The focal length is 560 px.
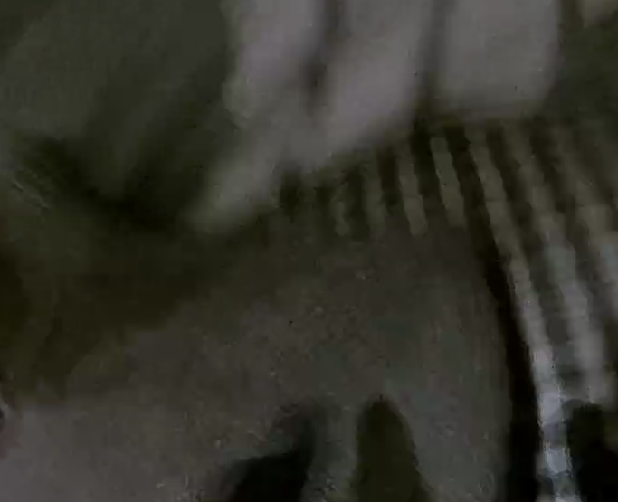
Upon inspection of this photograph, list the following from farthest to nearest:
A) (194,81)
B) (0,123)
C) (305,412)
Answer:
(0,123), (194,81), (305,412)

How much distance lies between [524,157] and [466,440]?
4.38 inches

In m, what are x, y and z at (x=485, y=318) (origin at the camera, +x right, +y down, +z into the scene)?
(0.054, 0.021, 0.165)

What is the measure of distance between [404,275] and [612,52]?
0.385 ft

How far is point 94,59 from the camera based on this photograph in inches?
11.07

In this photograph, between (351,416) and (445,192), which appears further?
(445,192)

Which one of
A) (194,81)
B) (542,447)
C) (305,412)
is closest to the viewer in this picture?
(542,447)

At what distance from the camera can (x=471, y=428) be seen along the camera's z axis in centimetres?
14.4

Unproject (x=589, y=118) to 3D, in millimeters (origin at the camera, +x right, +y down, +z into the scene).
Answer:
(105, -52, 189)

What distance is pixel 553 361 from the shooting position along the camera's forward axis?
14.5cm

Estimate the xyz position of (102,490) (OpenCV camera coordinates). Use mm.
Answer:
(-83, 88, 189)

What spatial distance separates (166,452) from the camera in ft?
0.611

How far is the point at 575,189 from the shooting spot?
179 millimetres

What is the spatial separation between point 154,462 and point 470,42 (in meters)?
0.189

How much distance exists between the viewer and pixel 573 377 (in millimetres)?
139

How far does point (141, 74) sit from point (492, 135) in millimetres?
161

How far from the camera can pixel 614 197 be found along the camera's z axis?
0.555 ft

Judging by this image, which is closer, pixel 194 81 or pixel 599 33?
pixel 599 33

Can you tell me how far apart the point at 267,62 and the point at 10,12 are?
40.3 centimetres

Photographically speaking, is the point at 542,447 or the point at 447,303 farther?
the point at 447,303

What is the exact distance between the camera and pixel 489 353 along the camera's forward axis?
0.515 feet

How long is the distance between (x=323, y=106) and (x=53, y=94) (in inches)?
6.98

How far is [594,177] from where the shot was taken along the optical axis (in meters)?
0.178
